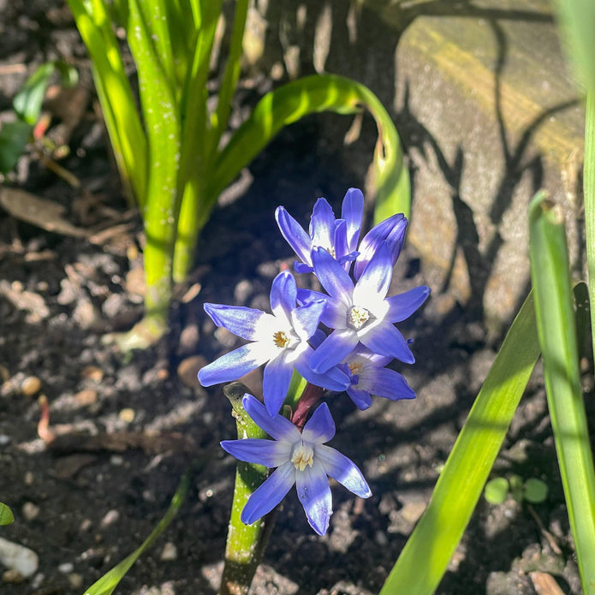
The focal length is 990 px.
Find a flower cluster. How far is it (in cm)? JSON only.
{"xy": [319, 350], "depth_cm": 22.6}
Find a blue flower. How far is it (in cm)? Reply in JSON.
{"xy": [296, 465], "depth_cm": 24.6}
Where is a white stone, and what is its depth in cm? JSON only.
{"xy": [15, 556], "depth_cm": 33.4}
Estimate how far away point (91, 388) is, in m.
0.386
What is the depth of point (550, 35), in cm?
36.2
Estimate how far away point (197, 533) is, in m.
0.347
